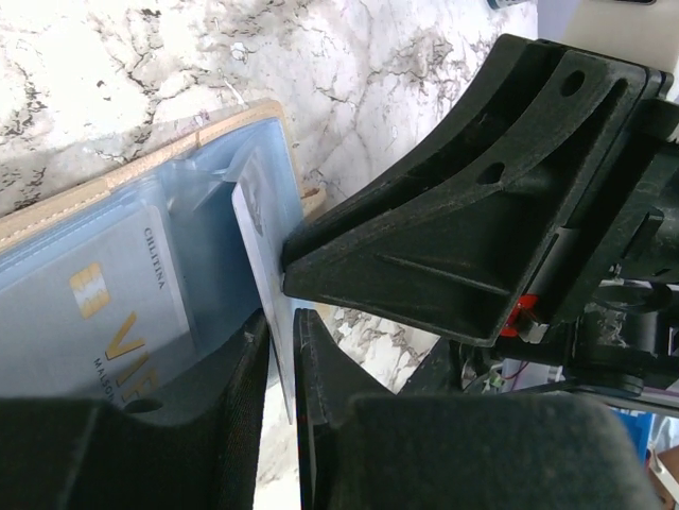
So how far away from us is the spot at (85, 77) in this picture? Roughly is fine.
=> 0.13 m
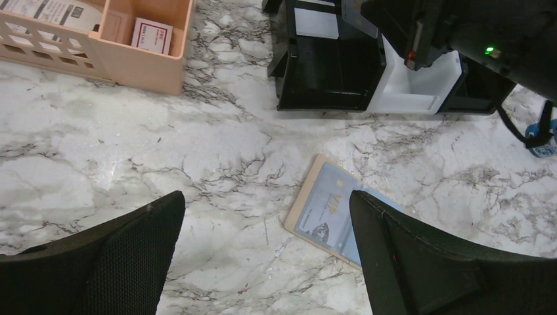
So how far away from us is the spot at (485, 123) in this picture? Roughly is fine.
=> 0.48 m
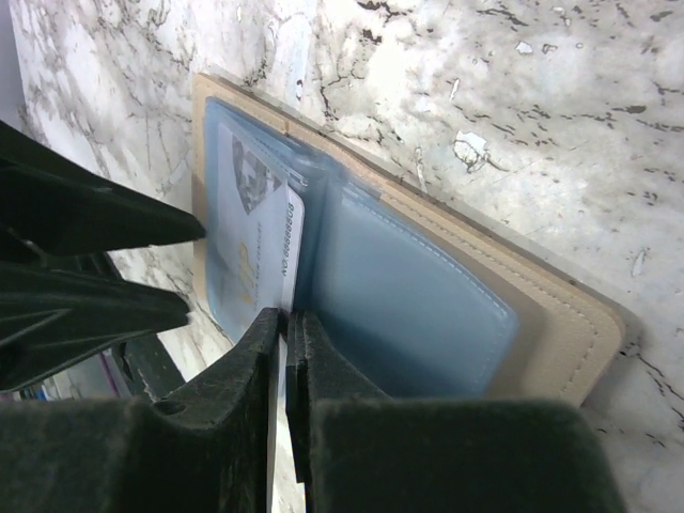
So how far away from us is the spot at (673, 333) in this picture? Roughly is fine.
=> 0.08 m
